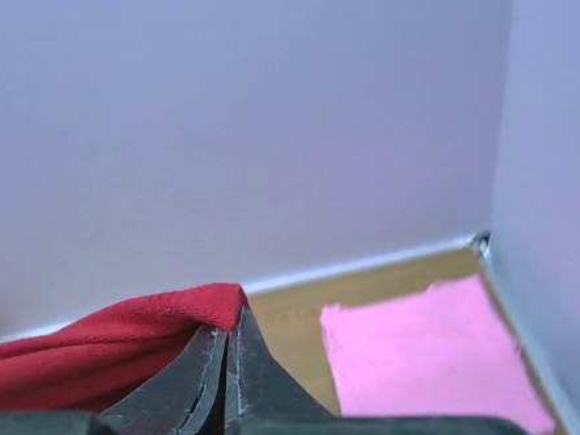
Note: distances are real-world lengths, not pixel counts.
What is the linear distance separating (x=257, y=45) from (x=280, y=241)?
31.3 cm

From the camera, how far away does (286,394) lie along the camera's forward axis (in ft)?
0.275

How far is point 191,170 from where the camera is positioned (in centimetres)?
70.8

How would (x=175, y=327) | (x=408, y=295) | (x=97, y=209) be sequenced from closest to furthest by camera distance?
(x=175, y=327), (x=97, y=209), (x=408, y=295)

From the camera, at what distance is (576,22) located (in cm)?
50.0

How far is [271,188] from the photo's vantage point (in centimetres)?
74.9

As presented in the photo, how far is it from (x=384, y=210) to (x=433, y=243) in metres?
0.120

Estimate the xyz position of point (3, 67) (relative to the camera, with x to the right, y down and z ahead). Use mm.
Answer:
(-328, -172, 579)

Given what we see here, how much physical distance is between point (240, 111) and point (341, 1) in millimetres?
172

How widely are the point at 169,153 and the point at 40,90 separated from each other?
6.77 inches

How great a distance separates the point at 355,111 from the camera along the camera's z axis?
0.691 m

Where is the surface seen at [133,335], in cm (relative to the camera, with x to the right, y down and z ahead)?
(-4.3, 3.2, 13.8)

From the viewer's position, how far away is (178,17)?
1.899 feet

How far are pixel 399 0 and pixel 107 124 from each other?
1.227 ft

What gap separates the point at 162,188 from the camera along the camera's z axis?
0.719 metres

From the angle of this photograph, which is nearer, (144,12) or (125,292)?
(144,12)

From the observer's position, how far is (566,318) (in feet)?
2.101

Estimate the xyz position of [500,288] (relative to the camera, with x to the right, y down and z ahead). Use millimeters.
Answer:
(315, 108, 800)

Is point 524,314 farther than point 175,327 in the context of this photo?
Yes

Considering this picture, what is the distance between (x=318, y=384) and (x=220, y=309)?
63.1 cm

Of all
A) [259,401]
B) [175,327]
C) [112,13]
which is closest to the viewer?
[259,401]

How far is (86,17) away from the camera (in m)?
0.562

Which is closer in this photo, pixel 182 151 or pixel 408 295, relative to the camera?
pixel 182 151
